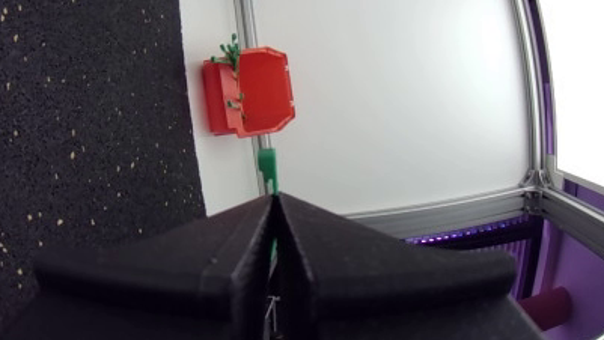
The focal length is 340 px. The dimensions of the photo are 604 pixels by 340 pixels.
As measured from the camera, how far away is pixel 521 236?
7.839ft

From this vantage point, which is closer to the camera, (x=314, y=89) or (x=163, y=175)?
(x=163, y=175)

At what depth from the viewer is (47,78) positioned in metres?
0.211

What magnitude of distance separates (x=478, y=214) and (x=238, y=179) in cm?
62.1

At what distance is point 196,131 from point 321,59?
0.429 meters

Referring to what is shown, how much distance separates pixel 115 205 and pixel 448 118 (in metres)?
0.783

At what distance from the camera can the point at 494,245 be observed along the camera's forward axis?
96.33 inches

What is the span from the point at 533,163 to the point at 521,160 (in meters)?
0.038

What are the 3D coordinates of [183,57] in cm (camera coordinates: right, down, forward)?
(-17.6, -16.3, 46.2)

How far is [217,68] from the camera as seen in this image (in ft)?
1.712

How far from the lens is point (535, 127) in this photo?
761 mm

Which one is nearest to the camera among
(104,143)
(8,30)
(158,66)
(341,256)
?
(341,256)

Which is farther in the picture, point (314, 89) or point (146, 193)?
point (314, 89)

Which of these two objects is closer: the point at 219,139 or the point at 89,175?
the point at 89,175

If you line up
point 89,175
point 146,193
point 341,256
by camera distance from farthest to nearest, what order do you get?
point 146,193
point 89,175
point 341,256

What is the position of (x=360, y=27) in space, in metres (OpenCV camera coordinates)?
(0.154, -0.352, 0.798)

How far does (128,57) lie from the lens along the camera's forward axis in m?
0.329

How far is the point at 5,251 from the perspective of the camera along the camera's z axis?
16.4 cm

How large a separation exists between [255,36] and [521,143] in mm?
787

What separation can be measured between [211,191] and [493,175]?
2.383 feet

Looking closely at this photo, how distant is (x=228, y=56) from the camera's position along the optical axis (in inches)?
17.87

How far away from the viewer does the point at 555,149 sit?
2.356ft

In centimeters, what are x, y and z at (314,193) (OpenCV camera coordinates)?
(3.2, 6.2, 90.5)
